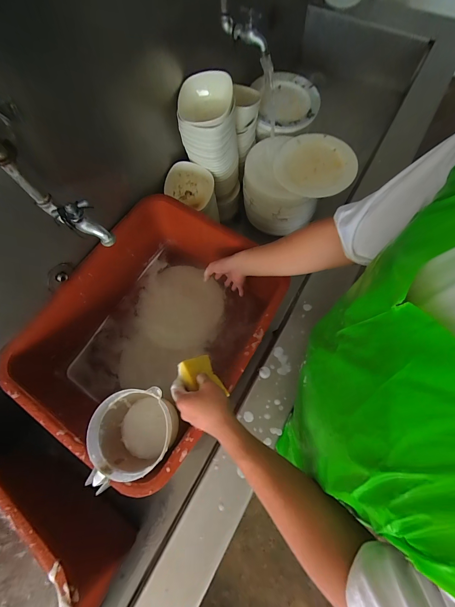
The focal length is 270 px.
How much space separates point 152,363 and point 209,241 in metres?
0.360

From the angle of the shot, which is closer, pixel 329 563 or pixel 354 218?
pixel 329 563

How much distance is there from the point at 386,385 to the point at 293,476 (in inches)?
9.46

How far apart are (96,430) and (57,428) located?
0.273 ft

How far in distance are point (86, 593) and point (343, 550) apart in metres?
0.470

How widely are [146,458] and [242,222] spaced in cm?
74.8

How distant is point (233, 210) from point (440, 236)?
31.72 inches

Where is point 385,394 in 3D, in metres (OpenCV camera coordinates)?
(0.124, 0.071, 0.214)

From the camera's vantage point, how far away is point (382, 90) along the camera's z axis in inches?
42.90

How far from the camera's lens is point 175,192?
802 mm

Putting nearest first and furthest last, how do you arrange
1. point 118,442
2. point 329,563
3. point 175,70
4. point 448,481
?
1. point 448,481
2. point 329,563
3. point 118,442
4. point 175,70

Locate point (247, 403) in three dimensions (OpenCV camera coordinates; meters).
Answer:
(0.045, 0.221, 0.604)

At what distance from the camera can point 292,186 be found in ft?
2.569

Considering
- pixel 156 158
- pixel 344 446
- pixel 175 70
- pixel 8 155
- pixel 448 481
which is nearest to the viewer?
pixel 448 481

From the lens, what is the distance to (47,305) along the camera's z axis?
61.4cm

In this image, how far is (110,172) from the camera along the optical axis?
2.261 feet

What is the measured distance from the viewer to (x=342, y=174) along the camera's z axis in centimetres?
78.8

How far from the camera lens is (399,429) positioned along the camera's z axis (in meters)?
0.195

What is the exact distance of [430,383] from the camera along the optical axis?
18.2 cm

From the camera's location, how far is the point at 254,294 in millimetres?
745

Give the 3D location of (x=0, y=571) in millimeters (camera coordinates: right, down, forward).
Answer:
(-381, 450, 459)

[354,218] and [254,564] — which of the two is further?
[254,564]

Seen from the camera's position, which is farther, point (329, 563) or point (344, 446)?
point (329, 563)
